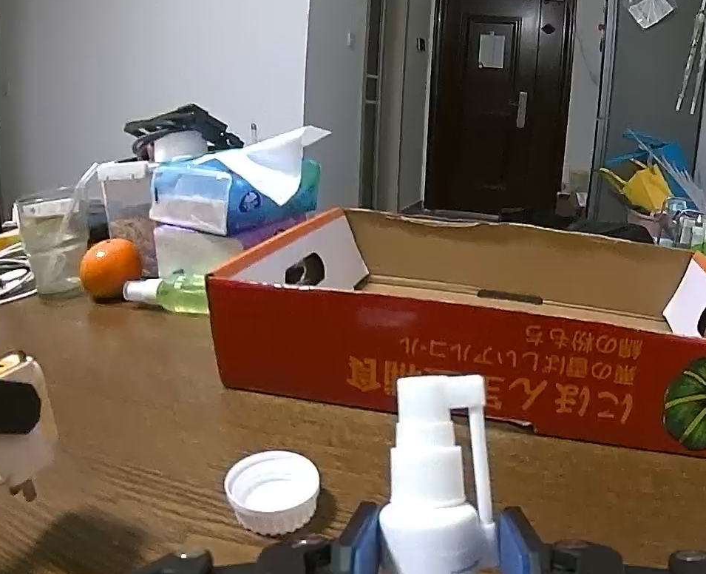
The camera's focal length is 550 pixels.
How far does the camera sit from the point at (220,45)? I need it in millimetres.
The z-distance from the camera to the point at (220,45) is 2727 mm.

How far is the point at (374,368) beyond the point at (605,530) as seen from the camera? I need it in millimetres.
From the camera, the point at (374,368) is more distant than the point at (605,530) by 90 mm.

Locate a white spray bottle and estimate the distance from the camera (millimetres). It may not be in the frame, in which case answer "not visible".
(436,543), 115 mm

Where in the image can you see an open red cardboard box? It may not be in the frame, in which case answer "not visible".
(499,365)

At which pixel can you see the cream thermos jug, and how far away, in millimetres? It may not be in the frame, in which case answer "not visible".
not visible

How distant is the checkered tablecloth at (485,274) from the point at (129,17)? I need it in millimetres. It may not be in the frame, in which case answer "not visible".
not visible

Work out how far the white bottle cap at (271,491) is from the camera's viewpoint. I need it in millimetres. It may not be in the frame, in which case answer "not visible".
The camera sees the white bottle cap at (271,491) at a depth of 219 mm.

